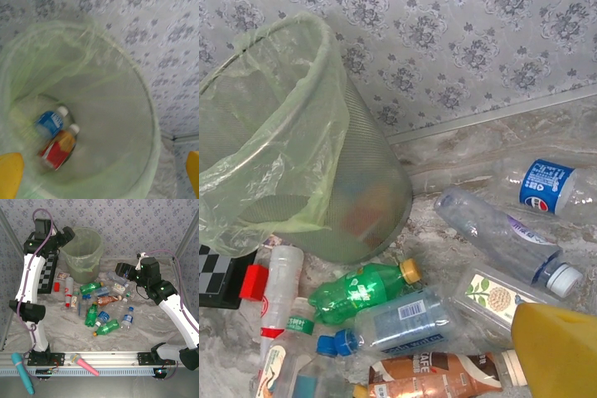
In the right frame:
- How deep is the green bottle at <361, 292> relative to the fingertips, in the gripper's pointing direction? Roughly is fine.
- 0.26 m.
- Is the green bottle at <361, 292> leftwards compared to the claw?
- No.
